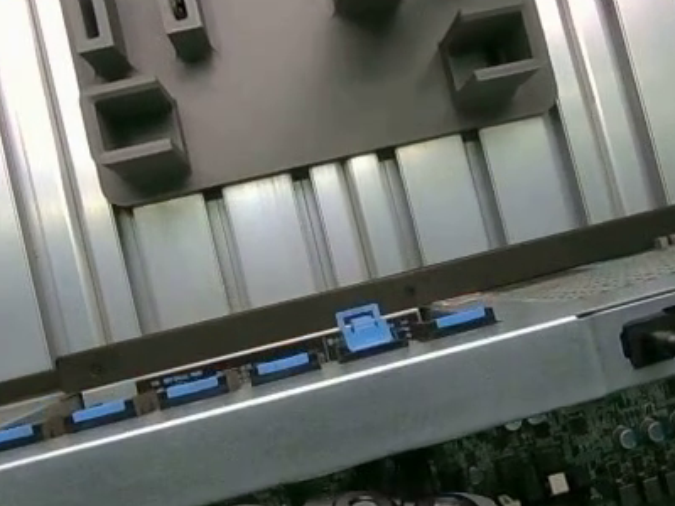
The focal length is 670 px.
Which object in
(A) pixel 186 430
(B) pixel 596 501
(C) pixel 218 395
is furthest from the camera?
(B) pixel 596 501

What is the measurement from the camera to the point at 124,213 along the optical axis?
0.982 feet

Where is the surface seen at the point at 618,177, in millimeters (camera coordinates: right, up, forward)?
(131, 35, 306)

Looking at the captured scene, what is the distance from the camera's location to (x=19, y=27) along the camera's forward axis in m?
0.30

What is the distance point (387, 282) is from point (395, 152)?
6.3 centimetres

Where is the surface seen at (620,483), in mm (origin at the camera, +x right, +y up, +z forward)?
(120, -98, 276)

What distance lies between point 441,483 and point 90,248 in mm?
182

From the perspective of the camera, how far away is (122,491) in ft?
0.41

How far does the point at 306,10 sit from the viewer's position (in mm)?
303

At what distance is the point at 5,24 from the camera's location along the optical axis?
0.999 ft

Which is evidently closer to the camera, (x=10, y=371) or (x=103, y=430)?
(x=103, y=430)

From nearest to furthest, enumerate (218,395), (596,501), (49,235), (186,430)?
(186,430) → (218,395) → (596,501) → (49,235)

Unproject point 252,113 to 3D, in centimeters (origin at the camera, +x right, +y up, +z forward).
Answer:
(-3.8, 6.2, 30.0)

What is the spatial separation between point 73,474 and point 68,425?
2.3cm

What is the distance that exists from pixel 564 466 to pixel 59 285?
23.0 centimetres

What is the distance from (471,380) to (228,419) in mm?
47

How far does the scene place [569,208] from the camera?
0.996ft

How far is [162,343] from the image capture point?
27.4 centimetres

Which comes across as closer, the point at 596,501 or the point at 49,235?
the point at 596,501

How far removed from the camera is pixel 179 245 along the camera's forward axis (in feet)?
0.98

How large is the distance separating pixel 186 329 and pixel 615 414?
18.4 cm

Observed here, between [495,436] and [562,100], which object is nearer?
[495,436]

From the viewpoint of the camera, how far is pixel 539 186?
0.30 metres
